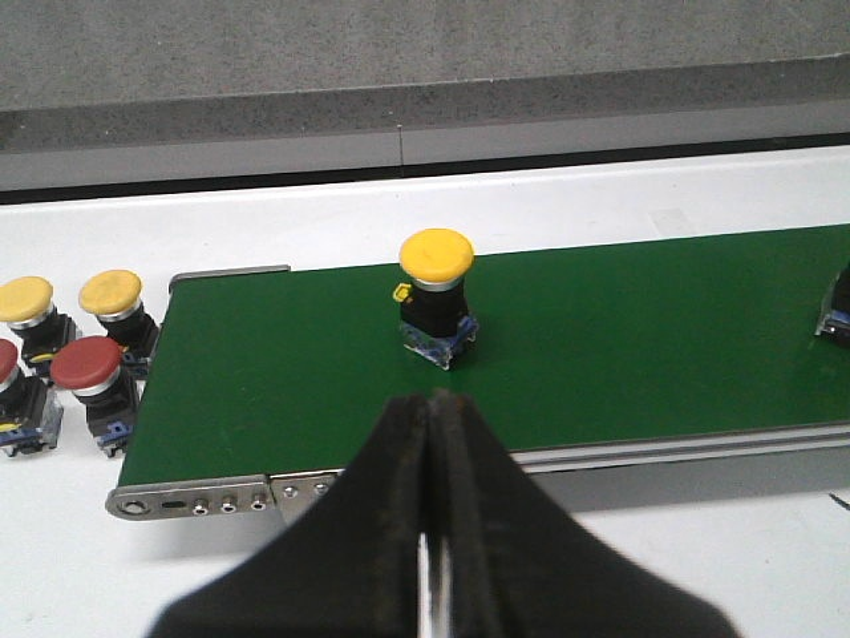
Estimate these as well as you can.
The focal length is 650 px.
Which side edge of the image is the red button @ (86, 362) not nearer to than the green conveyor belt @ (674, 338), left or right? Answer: right
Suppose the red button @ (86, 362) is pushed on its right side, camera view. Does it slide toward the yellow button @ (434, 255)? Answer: no
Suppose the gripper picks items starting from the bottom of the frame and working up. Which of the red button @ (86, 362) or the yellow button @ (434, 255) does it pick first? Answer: the red button
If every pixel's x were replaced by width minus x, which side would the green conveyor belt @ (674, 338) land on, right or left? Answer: left
